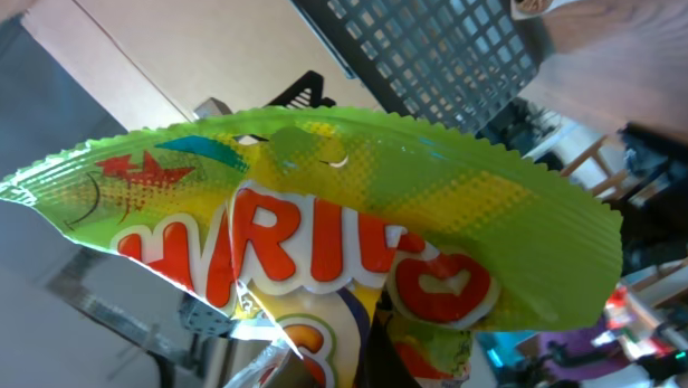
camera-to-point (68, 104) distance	290.9 cm.
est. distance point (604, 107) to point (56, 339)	312.5 cm.
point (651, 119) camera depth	45.6 cm.
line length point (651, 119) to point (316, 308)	56.4 cm.
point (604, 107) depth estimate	53.0 cm.
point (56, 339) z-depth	237.1 cm.
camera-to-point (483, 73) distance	57.6 cm.
